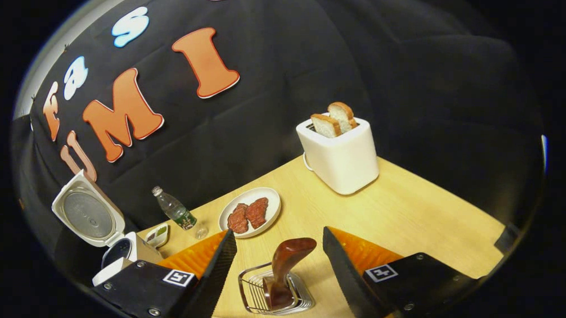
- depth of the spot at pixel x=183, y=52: 458 millimetres.
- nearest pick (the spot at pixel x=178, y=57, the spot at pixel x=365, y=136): The spot at pixel x=365, y=136.
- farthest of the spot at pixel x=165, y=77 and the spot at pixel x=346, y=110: The spot at pixel x=165, y=77.
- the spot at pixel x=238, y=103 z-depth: 596 millimetres.
